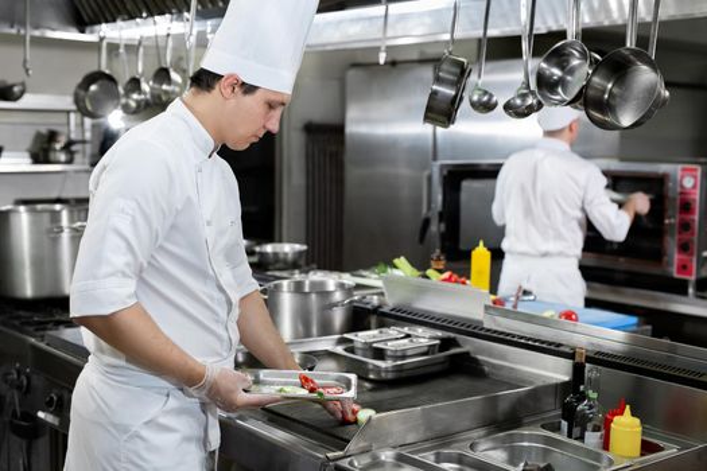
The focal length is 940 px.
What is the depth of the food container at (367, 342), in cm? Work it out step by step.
Edges: (346, 346), (407, 335)
True size ≈ 18.6 cm
Size in the image = √((407 - 346)² + (346 - 335)²) = 62 px
Distance = focal length · true size / size in the image = 940 · 18.6 / 62 = 282.0 cm
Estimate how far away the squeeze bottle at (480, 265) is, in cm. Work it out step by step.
Edges: (482, 240), (480, 289)
True size ≈ 17.5 cm
Size in the image = √((482 - 480)² + (289 - 240)²) = 49 px
Distance = focal length · true size / size in the image = 940 · 17.5 / 49 = 335.7 cm
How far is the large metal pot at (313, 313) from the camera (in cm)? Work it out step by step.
Edges: (267, 308), (352, 308)
True size ≈ 27.9 cm
Size in the image = 352 - 267 = 85 px
Distance = focal length · true size / size in the image = 940 · 27.9 / 85 = 308.5 cm
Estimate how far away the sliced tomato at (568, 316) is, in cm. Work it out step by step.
Edges: (558, 313), (578, 317)
True size ≈ 6.4 cm
Size in the image = √((578 - 558)² + (317 - 313)²) = 20 px
Distance = focal length · true size / size in the image = 940 · 6.4 / 20 = 300.8 cm
